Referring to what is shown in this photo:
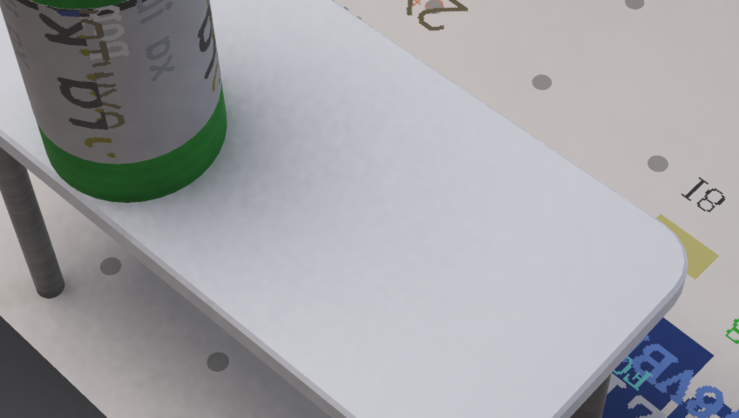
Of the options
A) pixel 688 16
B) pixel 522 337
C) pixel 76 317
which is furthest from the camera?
pixel 688 16

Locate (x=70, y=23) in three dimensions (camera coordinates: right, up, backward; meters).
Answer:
(-0.058, 0.036, -0.312)

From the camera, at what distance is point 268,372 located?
17.61 inches

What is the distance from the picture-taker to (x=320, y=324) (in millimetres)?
343

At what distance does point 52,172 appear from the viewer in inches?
14.46

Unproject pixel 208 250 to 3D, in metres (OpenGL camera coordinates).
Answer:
(-0.036, -0.009, -0.354)

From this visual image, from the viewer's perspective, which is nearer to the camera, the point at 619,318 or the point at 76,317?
the point at 619,318

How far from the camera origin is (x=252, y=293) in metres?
0.35

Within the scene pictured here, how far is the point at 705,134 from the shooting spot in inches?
19.36

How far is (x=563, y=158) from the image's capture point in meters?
0.37

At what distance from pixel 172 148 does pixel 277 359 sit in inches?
2.07

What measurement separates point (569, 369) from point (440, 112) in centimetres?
7.3

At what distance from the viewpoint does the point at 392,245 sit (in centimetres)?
35.4

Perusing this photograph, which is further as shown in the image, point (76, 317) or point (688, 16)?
point (688, 16)

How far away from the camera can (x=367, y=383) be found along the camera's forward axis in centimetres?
33.4

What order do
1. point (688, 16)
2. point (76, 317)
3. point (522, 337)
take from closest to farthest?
point (522, 337) → point (76, 317) → point (688, 16)

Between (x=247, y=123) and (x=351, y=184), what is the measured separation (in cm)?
3.0

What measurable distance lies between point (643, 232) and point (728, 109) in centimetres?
15.6

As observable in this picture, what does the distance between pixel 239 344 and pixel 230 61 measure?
10.0 cm

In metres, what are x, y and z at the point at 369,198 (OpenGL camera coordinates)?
(0.000, 0.002, -0.361)

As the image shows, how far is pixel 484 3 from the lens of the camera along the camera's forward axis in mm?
524

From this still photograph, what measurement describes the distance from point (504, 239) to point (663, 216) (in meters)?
0.13
